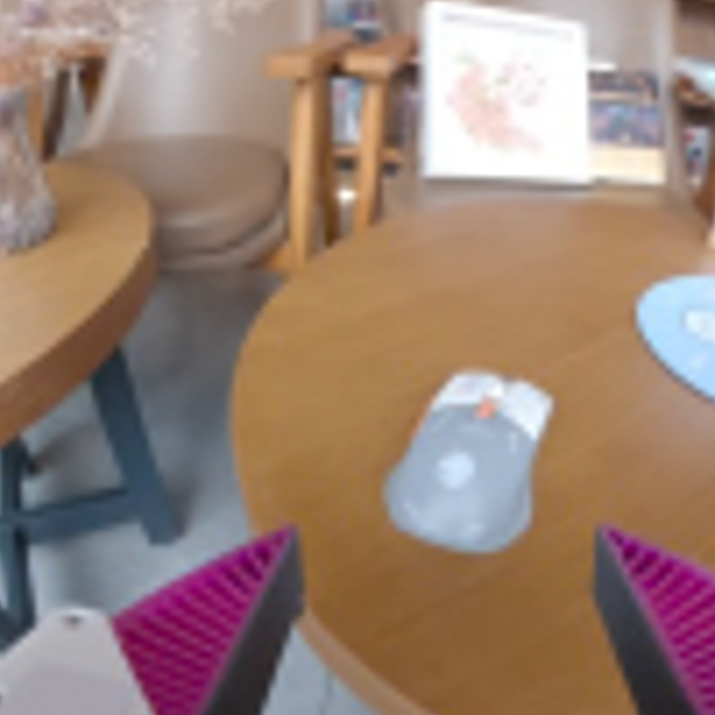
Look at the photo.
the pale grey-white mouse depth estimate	28cm
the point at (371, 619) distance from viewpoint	25cm
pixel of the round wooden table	(442, 633)
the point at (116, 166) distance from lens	100cm
